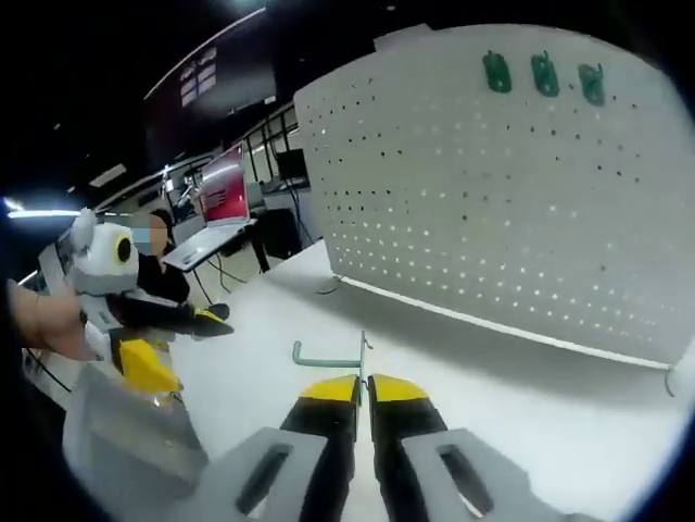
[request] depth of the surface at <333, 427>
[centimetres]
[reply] approx. 6.0 cm
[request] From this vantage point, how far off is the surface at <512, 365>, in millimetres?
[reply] approx. 218 mm
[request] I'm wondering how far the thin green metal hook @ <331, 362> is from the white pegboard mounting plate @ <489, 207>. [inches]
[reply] approx. 10.7 in
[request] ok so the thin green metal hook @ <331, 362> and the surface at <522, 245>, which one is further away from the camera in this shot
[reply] the thin green metal hook @ <331, 362>
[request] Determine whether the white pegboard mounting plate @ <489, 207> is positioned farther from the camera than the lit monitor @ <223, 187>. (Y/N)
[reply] N
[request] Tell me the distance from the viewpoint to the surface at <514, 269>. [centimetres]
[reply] approx. 22.5 cm
